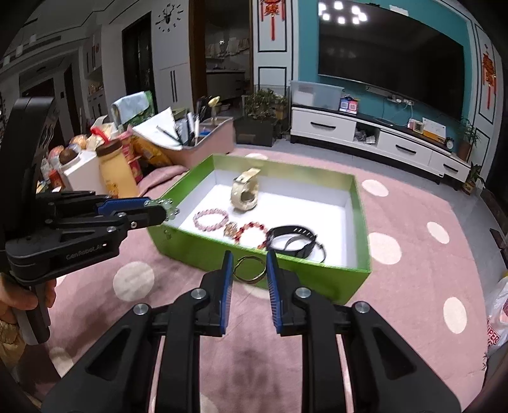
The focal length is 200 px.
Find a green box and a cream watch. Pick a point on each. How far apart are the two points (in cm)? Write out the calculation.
Green box: pixel (187, 246), depth ≈ 22.2 cm
Cream watch: pixel (249, 201), depth ≈ 34.1 cm
Offset in the image plane ≈ 9.2 cm
Depth offset = 34.1 - 22.2 = 11.9 cm
Distance = √(offset in the image plane² + depth offset²) = √(9.2² + 11.9²) = 15.0 cm
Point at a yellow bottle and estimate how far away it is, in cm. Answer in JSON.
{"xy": [115, 169], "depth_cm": 32.4}
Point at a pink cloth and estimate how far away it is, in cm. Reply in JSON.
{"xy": [251, 369], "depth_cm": 14.7}
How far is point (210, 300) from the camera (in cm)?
7.7
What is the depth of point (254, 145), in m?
1.798
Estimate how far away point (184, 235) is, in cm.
21.0
